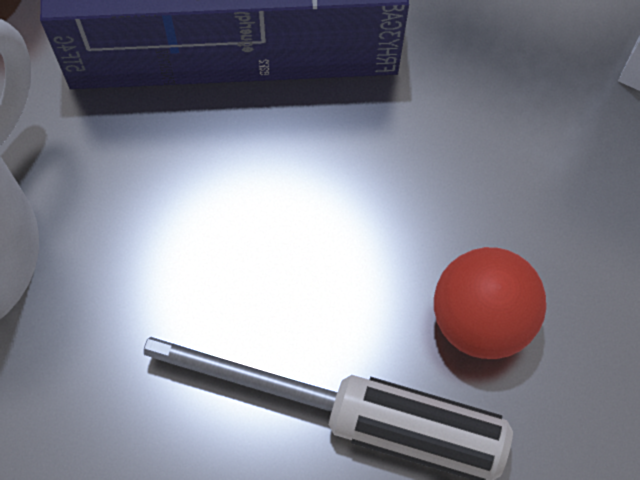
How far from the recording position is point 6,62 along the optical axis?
0.44 m

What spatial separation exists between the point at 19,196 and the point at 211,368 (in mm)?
100

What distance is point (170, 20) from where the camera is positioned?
1.453 feet

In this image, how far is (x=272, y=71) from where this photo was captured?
48.7cm

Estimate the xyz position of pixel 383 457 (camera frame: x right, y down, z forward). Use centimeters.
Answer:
(2.4, 8.4, 44.2)

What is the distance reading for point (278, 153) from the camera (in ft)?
1.59

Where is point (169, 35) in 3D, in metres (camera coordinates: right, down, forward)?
(-0.059, -0.081, 0.454)

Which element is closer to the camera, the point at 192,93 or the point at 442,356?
the point at 442,356

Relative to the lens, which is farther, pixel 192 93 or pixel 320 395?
pixel 192 93

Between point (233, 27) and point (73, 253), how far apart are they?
11.2 cm

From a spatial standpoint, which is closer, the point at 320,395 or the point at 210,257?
the point at 320,395

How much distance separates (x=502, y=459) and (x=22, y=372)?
18.8cm

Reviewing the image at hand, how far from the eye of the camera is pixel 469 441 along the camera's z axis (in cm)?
42.0

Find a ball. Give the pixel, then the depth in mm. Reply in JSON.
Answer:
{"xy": [490, 303], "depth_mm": 420}

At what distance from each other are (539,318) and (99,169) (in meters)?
0.19

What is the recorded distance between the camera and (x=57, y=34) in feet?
1.47

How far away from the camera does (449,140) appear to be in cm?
48.7

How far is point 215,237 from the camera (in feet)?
1.55
